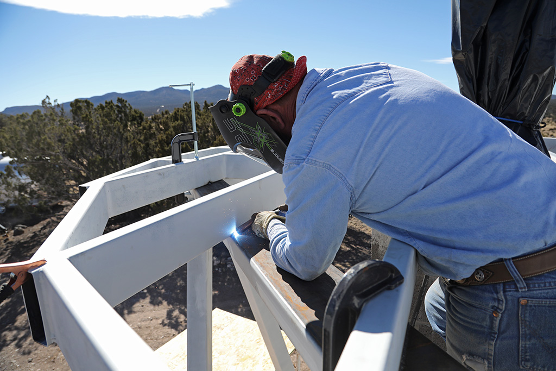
Tell me the distance from the camera to the shirt sleeve located at <310, 220>. In centimeters, please. Answer: From the lens, the shirt sleeve located at <310, 220> is about 90.3 centimeters away.
Which sits further from the lens, the welding glove located at <264, 222> or point <425, 217>? Answer: As for point <425, 217> and the welding glove located at <264, 222>, the farther away is the welding glove located at <264, 222>.
How far does the camera sit from the black welding helmet located at <245, 107>? In centimeters, please. Answer: Measured from the camera, the black welding helmet located at <245, 107> is 118.6 centimeters away.
How much distance separates the camera from point <195, 233>? In centimeters, please. Answer: In this image, the depth of point <195, 233> is roughly 128.1 centimeters.
In this picture, how far from the camera is point <344, 164>? In centimeters, please. Answer: Point <344, 164> has a depth from the camera of 86.6 centimeters.
